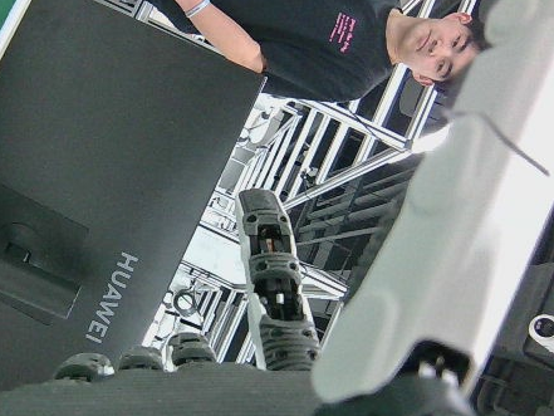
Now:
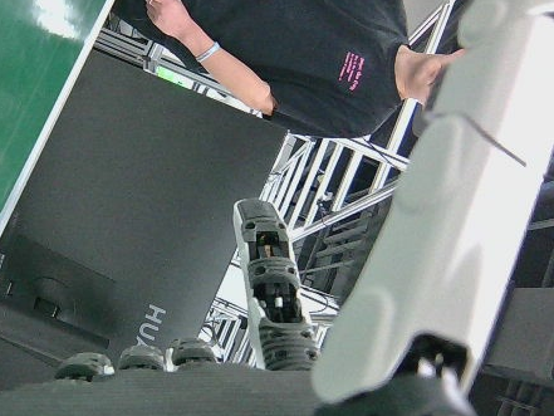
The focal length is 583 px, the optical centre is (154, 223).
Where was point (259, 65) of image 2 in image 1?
[250, 24]
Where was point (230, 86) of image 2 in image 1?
[219, 43]
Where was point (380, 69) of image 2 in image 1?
[371, 32]
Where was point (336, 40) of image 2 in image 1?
[327, 1]
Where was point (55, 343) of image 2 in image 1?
[24, 288]
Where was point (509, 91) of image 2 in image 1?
moved
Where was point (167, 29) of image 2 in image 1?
out of view
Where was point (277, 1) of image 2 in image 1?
out of view
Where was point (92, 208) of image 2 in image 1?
[65, 153]
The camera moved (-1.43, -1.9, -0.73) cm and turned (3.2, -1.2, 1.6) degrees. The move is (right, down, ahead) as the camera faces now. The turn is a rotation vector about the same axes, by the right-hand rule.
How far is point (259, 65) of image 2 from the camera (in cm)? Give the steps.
Same point in image 1: (250, 24)
Lens distortion: small
Without the rotation = (250, 24) rotated by (-3.2, 1.2, -1.6) degrees = (256, 56)
Parallax in y = 56 − 65 = -9 px, too small to triangulate
Estimated depth ≈ 155.7 cm
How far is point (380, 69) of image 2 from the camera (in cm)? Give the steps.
Same point in image 1: (371, 32)
Lens distortion: small
Without the rotation = (371, 32) rotated by (-3.2, 1.2, -1.6) degrees = (376, 60)
Parallax in y = 60 − 69 = -9 px, too small to triangulate
Estimated depth ≈ 153.6 cm
